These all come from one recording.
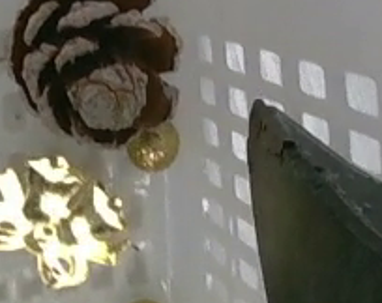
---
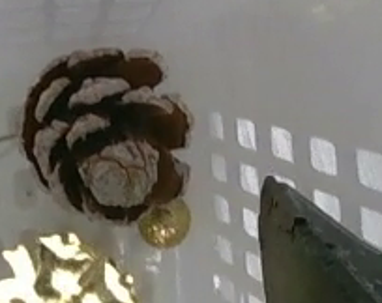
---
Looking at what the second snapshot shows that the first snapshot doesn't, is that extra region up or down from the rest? up
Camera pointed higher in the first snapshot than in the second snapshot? no
